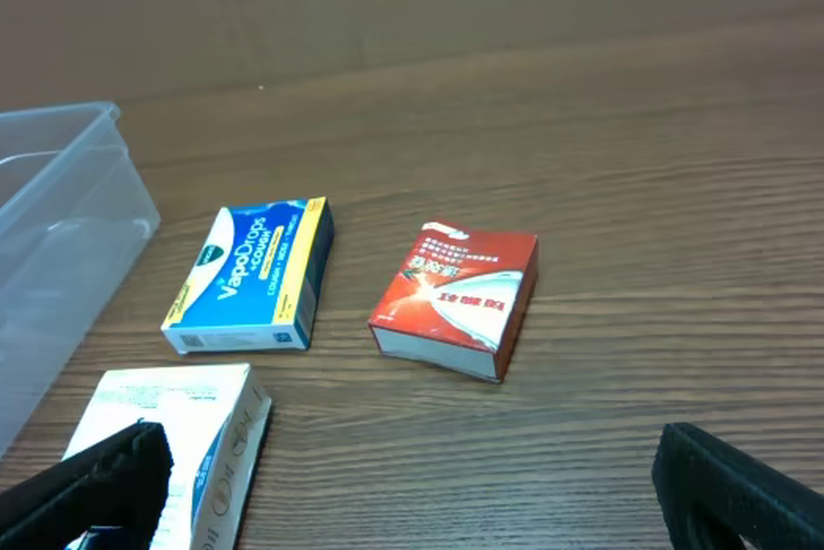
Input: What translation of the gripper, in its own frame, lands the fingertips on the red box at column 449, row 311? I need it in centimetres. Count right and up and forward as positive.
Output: +2.2, -6.2, +16.1
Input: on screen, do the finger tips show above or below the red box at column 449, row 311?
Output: below
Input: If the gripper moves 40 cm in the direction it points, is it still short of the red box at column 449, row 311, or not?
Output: nope
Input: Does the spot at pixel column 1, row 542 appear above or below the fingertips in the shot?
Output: below
